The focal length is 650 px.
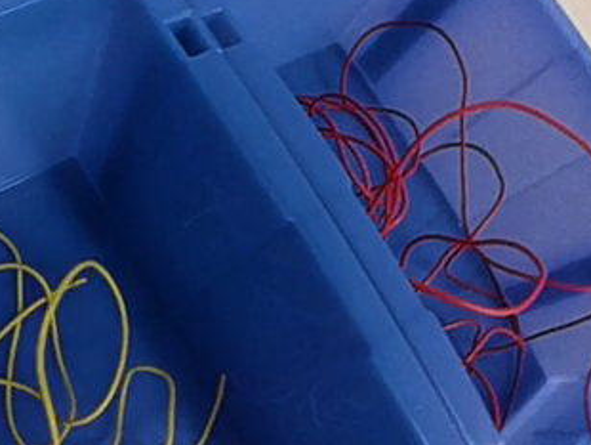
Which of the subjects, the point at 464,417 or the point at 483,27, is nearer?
the point at 464,417

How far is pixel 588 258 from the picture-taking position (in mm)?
268

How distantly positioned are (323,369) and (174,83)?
0.084m

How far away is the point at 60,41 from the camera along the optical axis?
164 mm

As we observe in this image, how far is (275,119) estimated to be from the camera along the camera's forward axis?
161mm

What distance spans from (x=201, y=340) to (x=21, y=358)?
6.5cm

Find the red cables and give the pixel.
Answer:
[468, 243]

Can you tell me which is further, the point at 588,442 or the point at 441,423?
the point at 588,442

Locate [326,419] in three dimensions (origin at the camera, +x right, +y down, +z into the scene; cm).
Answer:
(1.0, 5.5, 17.8)

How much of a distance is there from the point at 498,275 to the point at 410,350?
174mm

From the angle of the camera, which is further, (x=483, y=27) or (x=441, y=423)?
(x=483, y=27)

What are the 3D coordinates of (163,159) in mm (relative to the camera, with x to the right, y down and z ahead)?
(-39, -19, 187)

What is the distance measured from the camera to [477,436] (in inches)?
6.10

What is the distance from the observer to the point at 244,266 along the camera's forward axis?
17.7 cm

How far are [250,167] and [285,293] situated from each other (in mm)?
35

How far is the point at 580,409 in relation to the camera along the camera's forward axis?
10.46 inches

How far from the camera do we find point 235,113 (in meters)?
0.156

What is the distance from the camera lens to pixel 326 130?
0.295 metres
